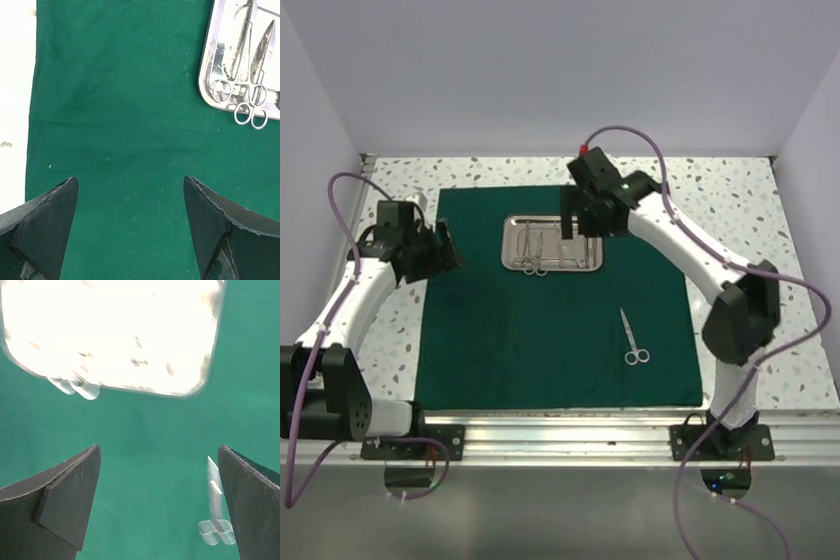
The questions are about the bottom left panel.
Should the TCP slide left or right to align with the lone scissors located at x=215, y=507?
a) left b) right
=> b
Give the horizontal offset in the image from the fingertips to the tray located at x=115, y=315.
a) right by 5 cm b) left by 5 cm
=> b
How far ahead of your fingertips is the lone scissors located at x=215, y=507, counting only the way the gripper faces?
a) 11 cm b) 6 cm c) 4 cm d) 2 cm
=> c
